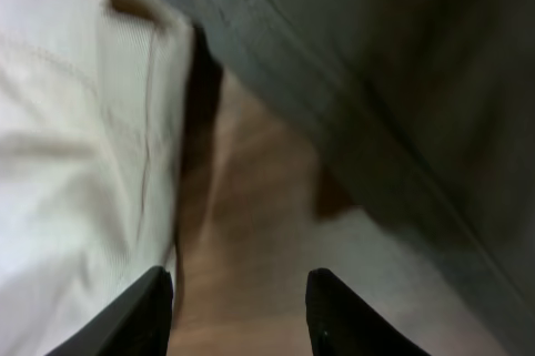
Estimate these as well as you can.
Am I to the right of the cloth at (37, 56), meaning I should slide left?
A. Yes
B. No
A

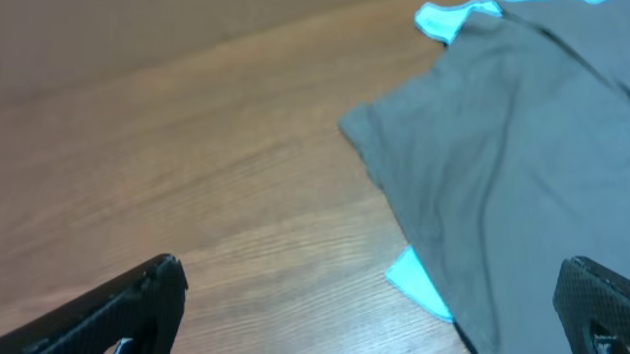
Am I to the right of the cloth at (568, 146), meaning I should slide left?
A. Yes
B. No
B

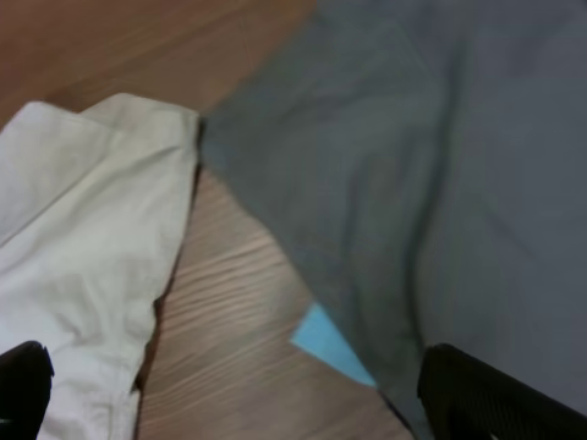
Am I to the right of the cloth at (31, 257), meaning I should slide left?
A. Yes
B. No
A

